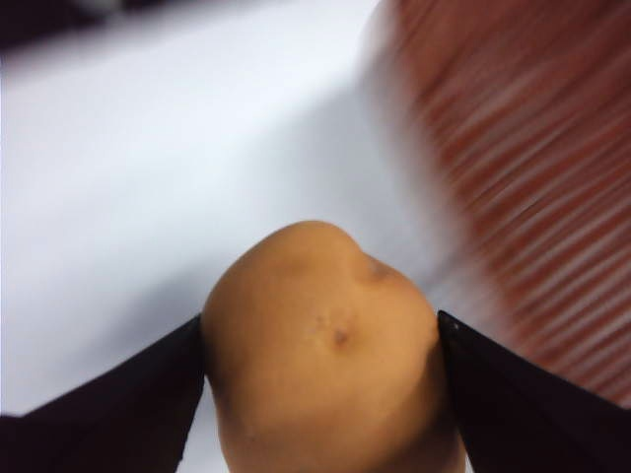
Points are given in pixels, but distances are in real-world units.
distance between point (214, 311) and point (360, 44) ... 38.7 centimeters
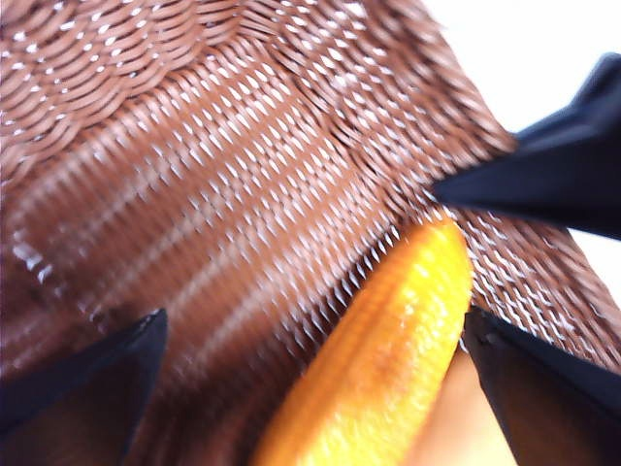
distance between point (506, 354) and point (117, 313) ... 13.6 centimeters
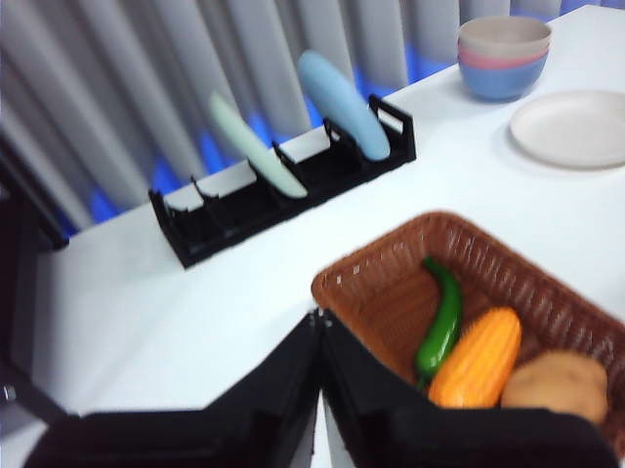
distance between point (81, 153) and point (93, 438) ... 77.7 centimeters
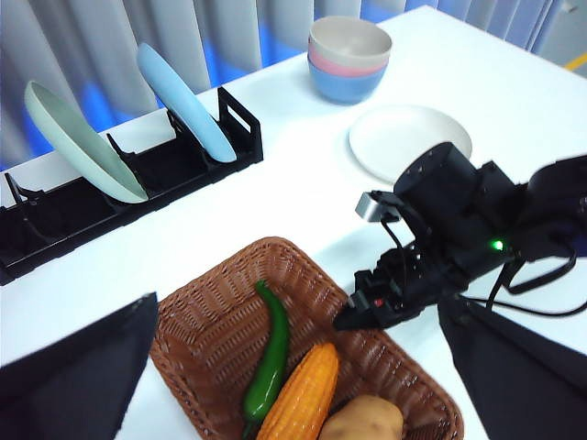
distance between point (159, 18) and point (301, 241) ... 45.4 centimeters
